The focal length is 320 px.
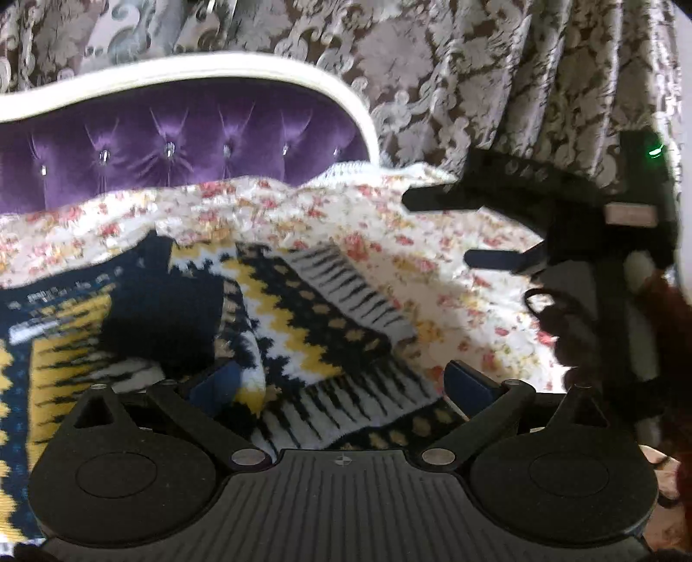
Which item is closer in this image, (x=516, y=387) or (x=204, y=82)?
(x=516, y=387)

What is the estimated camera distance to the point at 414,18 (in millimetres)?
403

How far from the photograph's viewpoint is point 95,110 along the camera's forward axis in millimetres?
267

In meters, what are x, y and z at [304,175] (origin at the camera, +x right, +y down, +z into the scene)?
(-0.059, -0.174, 0.477)

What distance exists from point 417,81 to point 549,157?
0.339 m

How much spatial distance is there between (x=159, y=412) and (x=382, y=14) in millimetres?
608

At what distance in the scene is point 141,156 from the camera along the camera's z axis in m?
0.325

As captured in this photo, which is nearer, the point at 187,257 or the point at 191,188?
the point at 187,257

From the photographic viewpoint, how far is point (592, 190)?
0.110 m

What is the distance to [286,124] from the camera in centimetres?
42.7

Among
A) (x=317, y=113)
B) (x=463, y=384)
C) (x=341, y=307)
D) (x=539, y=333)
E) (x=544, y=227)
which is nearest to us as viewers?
(x=463, y=384)

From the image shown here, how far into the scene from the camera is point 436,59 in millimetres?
471

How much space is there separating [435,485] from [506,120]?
74.0 cm

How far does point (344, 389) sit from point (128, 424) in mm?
116

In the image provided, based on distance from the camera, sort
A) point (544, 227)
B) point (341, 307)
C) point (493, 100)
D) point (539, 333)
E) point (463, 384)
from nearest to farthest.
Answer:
point (463, 384) < point (544, 227) < point (341, 307) < point (539, 333) < point (493, 100)

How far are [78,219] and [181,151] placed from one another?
16.8cm

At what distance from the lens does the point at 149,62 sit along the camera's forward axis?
0.287 m

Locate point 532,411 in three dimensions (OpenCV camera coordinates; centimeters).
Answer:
(5.7, 3.7, 7.9)

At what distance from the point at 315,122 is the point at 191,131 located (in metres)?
0.192

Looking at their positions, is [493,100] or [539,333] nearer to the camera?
[539,333]

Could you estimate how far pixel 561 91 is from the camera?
49.6cm

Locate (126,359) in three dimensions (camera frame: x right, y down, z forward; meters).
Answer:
(-0.105, 0.035, 0.128)

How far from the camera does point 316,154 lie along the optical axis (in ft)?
1.561
